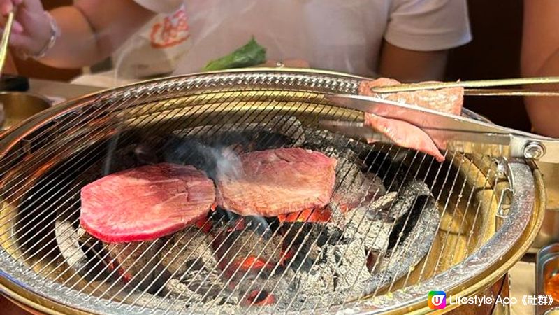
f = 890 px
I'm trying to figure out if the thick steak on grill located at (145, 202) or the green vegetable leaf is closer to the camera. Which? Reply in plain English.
That's the thick steak on grill.
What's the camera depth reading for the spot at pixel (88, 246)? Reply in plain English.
0.694 metres from the camera.
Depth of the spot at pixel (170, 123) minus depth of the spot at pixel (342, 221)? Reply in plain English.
The spot at pixel (170, 123) sits 0.110 metres further back.
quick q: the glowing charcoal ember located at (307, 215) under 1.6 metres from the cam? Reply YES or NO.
YES
